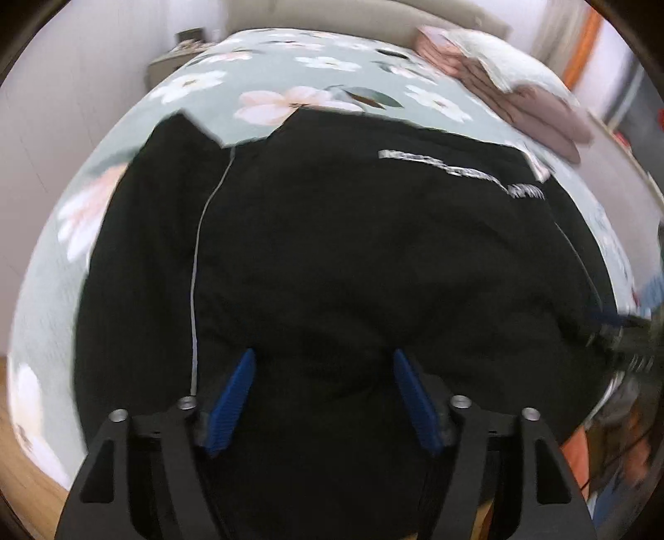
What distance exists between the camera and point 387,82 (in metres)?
0.520

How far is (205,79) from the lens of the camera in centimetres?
40.8

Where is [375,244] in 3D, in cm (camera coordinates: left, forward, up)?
(-2.4, 13.0, 2.0)

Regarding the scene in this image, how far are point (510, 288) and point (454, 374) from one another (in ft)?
0.205

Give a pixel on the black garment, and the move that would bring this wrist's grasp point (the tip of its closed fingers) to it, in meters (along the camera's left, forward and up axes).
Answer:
(353,257), offset (-0.013, -0.002, 0.048)

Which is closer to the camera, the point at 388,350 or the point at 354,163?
the point at 388,350

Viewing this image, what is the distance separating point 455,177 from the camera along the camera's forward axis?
150 mm

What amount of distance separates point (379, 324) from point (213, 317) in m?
0.087

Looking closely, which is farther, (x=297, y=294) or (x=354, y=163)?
(x=354, y=163)

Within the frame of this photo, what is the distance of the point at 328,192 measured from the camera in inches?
5.59

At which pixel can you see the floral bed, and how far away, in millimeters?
(332, 66), 529 millimeters

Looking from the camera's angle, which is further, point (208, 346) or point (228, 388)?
point (208, 346)

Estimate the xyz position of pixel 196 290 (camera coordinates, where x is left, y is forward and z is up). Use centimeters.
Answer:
(7.6, 13.4, -0.4)

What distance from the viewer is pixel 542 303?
0.125m

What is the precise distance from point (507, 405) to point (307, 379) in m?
0.109

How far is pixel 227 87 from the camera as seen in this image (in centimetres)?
38.6

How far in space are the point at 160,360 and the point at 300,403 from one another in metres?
0.076

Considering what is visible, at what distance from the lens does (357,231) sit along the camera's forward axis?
133mm

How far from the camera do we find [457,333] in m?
0.120
